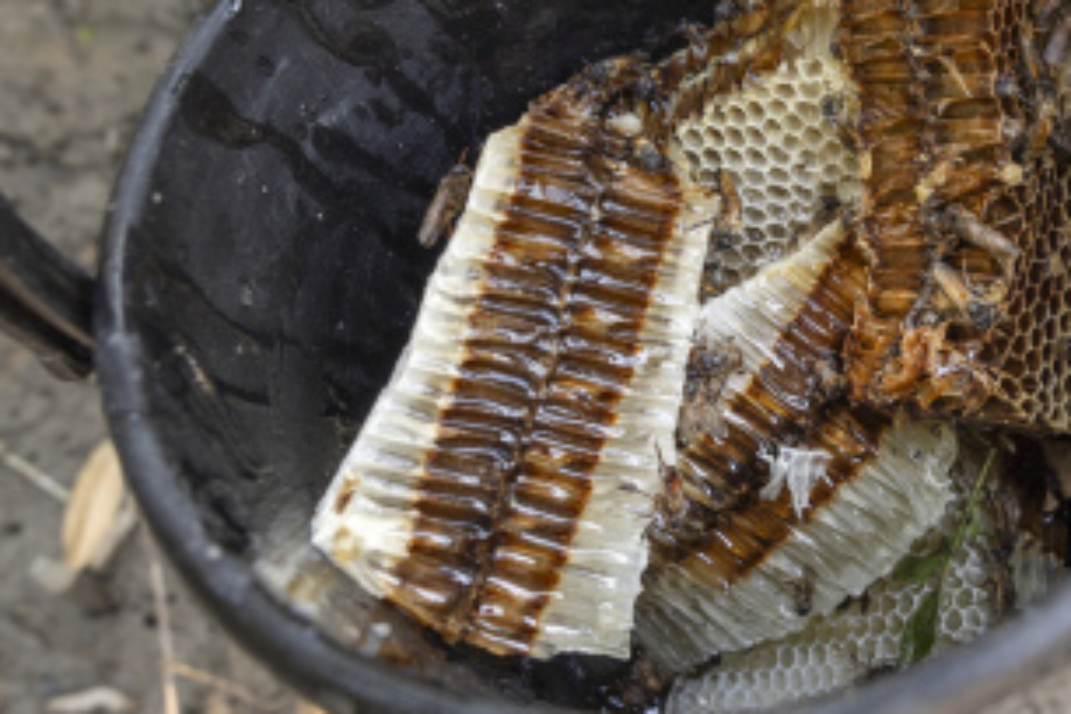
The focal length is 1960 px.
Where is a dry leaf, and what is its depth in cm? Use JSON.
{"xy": [96, 512], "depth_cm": 64.3}
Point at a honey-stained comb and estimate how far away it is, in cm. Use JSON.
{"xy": [967, 85], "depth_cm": 46.3}
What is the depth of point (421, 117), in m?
0.499
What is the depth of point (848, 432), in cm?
47.3
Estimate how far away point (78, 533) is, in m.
0.640
